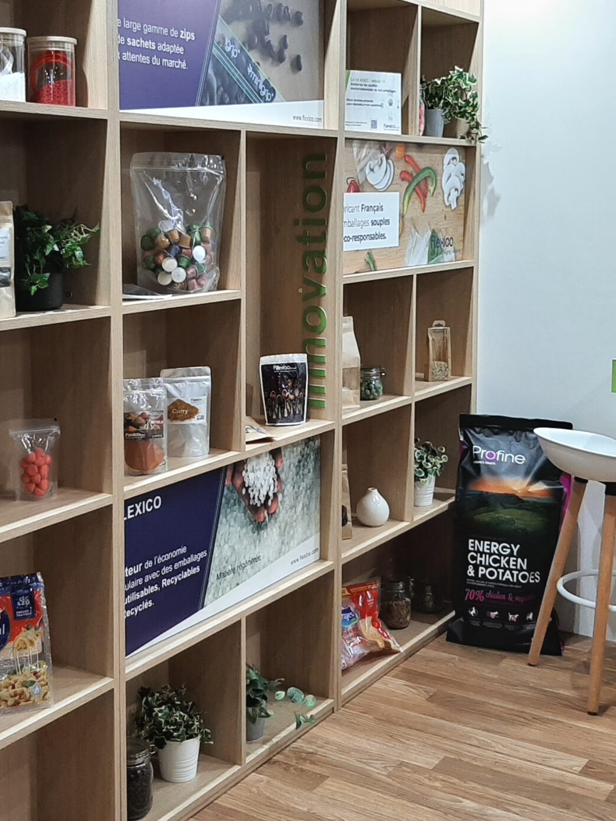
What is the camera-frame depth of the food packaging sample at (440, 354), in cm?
393.8
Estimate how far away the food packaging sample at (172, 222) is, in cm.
276.8
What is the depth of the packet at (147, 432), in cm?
264.0
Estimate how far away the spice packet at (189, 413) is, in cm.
284.8
